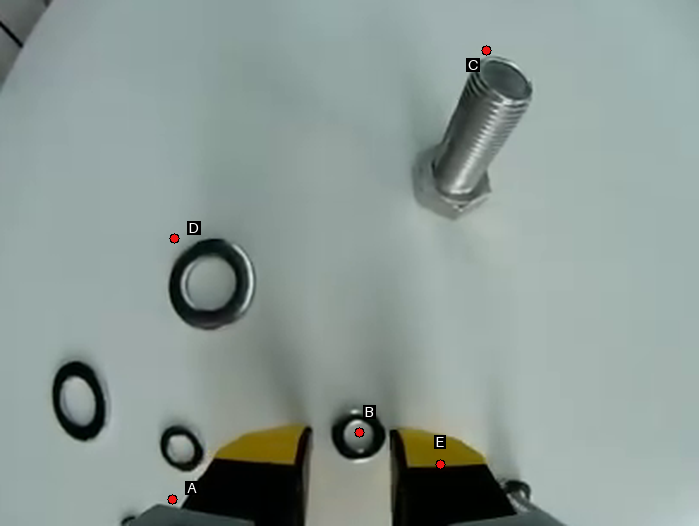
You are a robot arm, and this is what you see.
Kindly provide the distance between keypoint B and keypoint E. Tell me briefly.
Estimated: 0.040 meters.
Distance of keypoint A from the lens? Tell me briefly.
Looks like 0.108 meters.
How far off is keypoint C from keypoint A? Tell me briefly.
approx 0.269 meters
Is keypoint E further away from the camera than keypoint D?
No
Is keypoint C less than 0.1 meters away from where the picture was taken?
No
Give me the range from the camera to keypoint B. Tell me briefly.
Maybe 0.120 meters.
